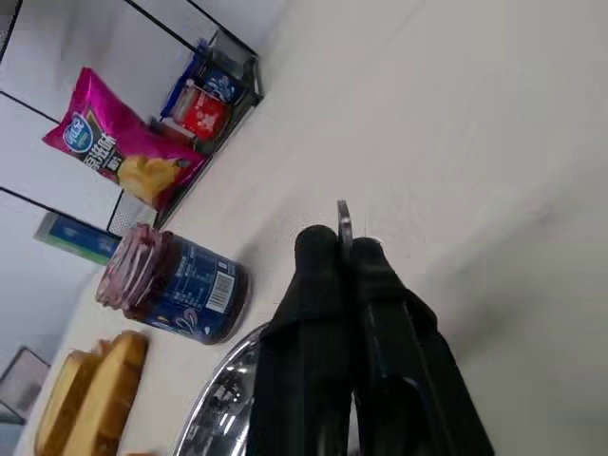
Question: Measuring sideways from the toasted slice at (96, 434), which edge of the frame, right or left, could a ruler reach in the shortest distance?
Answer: left

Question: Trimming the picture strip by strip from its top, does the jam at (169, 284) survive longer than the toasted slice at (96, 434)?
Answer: no

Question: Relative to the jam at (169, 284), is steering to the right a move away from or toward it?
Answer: away from

